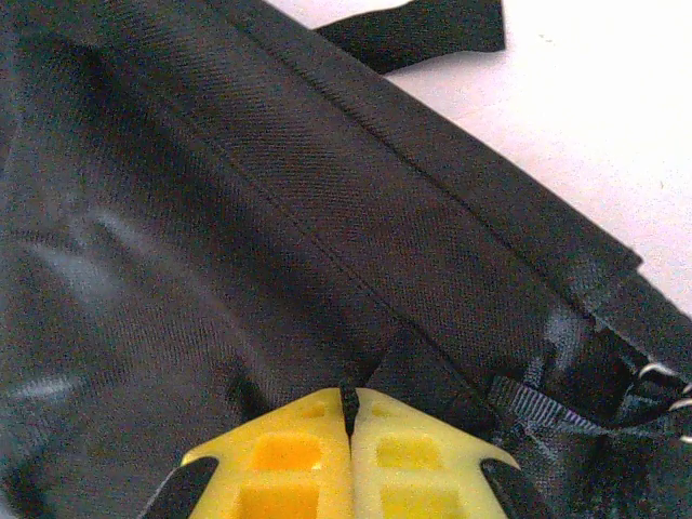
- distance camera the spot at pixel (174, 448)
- 14.3 centimetres.
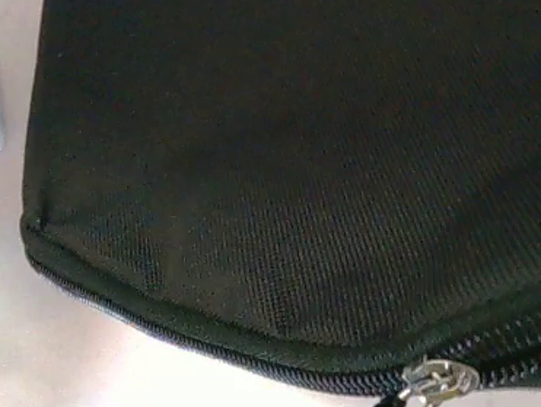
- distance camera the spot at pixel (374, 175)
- 17.4 centimetres.
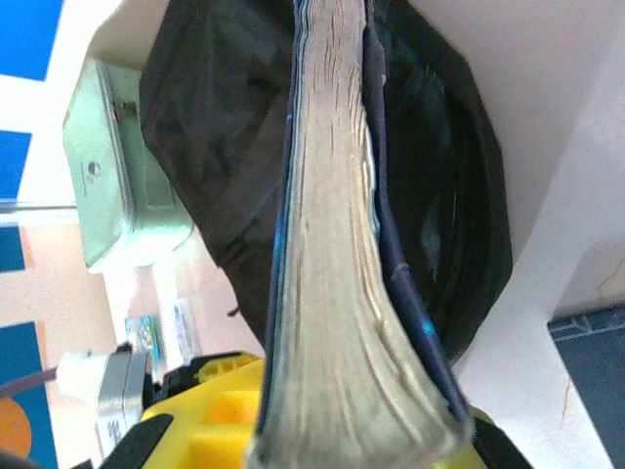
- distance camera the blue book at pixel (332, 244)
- 6.2 centimetres.
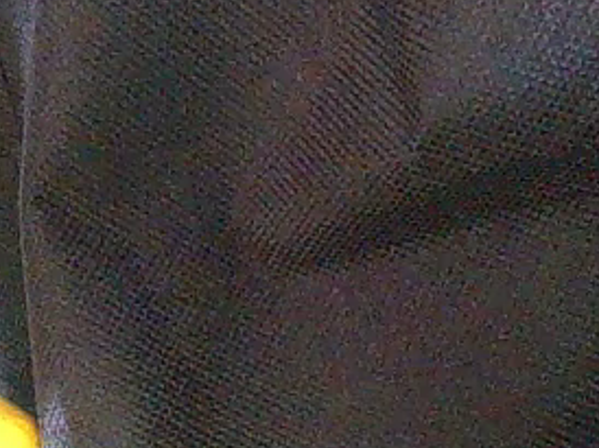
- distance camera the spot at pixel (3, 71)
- 17.4 centimetres.
